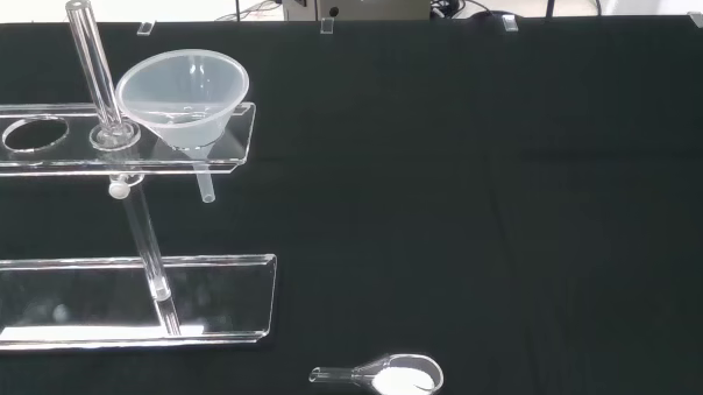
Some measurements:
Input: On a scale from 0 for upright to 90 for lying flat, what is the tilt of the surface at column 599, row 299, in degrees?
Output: 90
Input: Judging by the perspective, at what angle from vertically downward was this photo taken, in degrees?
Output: 49
